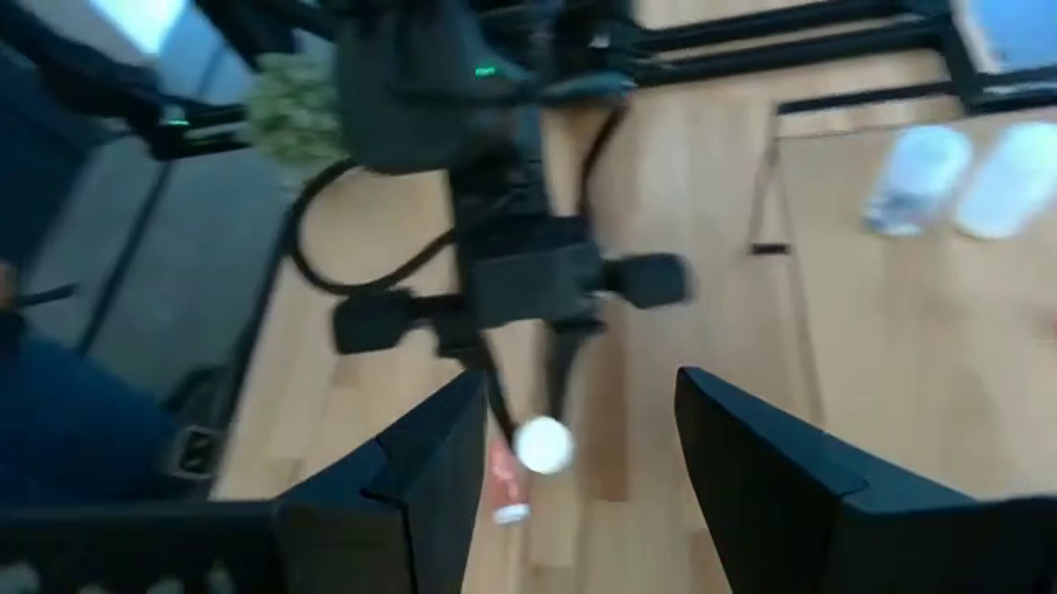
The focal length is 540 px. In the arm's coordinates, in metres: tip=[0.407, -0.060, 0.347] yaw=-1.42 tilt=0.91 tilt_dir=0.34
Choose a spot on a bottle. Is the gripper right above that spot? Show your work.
Bottle: at (1011, 192)
Going straight down, the gripper lands at: (664, 547)
Error right in the picture ≈ 0.204 m
Error up in the picture ≈ 0.149 m
Picture right, in the arm's axes = (cos(yaw), sin(yaw)) = (cos(-1.42), sin(-1.42)) = (0.150, -0.989)
Picture up, in the arm's axes = (-sin(yaw), cos(yaw)) = (0.989, 0.150)
Move = error right · picture right + error up · picture up = 0.204 · (0.150, -0.989) + 0.149 · (0.989, 0.150) = (0.178, -0.179) m
Target = tip + move = (0.407, -0.060) + (0.178, -0.179) = (0.585, -0.239) m
Length of the move = √(0.178² + (-0.179)²) = 0.252 m
Lined up (within 0.02 m)? 0.252 ≥ 0.02, so no
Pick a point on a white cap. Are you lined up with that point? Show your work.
White cap: at (545, 444)
Going straight down, the gripper lands at: (664, 547)
Error right in the picture ≈ -0.041 m
Error up in the picture ≈ 0.027 m
Picture right, in the arm's axes = (cos(yaw), sin(yaw)) = (cos(-1.42), sin(-1.42)) = (0.150, -0.989)
Picture up, in the arm's axes = (-sin(yaw), cos(yaw)) = (0.989, 0.150)
Move = error right · picture right + error up · picture up = -0.041 · (0.150, -0.989) + 0.027 · (0.989, 0.150) = (0.021, 0.045) m
Target = tip + move = (0.407, -0.060) + (0.021, 0.045) = (0.428, -0.015) m
Length of the move = √(0.021² + 0.045²) = 0.050 m
Lined up (within 0.02 m)? 0.050 ≥ 0.02, so no
